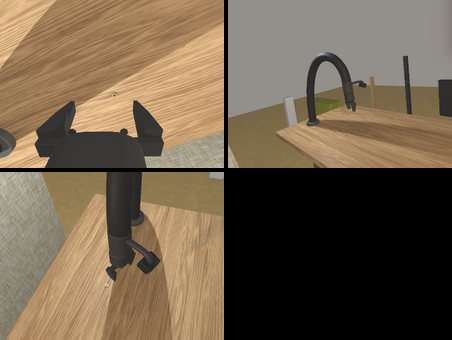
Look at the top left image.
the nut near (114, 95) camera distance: 0.27 m
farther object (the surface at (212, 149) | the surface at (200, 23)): The surface at (212, 149)
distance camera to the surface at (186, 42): 0.23 m
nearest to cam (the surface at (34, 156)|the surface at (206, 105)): The surface at (206, 105)
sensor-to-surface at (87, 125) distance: 0.31 m
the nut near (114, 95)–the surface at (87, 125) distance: 0.11 m
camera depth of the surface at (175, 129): 0.32 m
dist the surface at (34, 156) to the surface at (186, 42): 0.48 m
